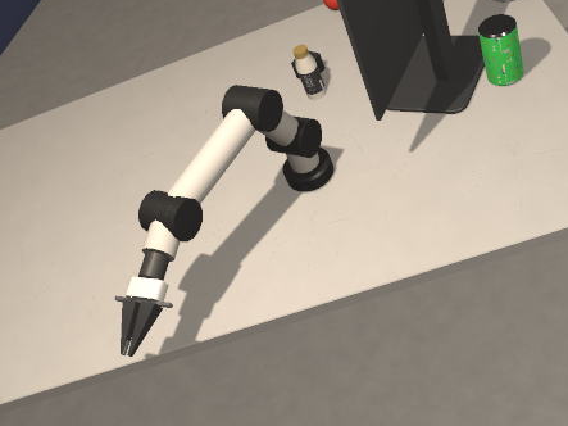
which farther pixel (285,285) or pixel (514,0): Pixel (514,0).
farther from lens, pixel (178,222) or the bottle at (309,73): The bottle at (309,73).
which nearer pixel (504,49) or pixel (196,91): Pixel (504,49).
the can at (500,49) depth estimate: 1.45 m.
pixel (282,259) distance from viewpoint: 1.41 m.
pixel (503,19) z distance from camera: 1.45 m.
